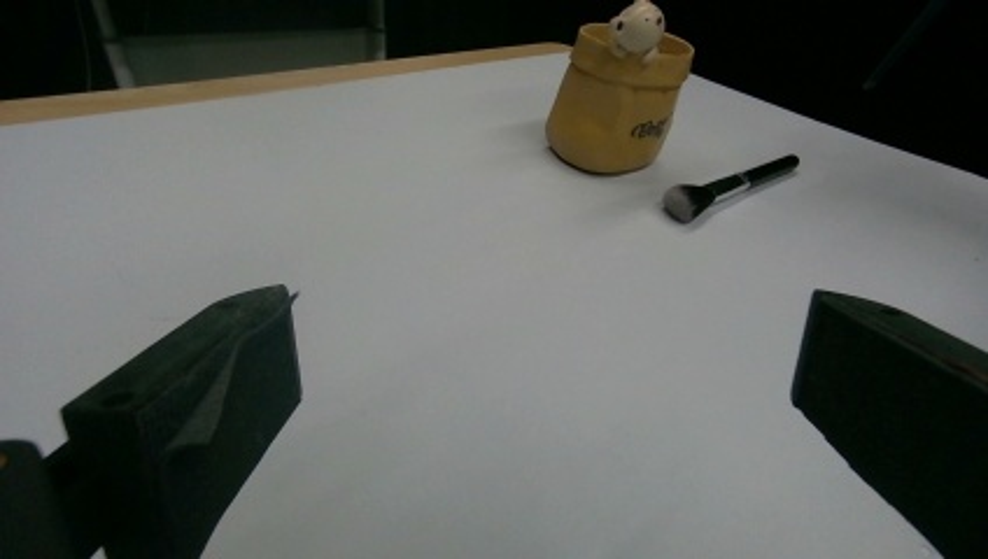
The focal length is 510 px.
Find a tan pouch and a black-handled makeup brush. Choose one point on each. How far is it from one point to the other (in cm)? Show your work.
Tan pouch: pixel (609, 122), depth ≈ 31.2 cm
Black-handled makeup brush: pixel (688, 199), depth ≈ 29.4 cm
Difference across the image ≈ 6.6 cm
Depth difference = 31.2 − 29.4 = 1.8 cm
Straight-line distance = √(difference across the image² + depth difference²) = √(6.6² + 1.8²) = 6.8 cm
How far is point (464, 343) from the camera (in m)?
0.206
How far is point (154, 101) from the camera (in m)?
0.388
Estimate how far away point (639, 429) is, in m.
0.183
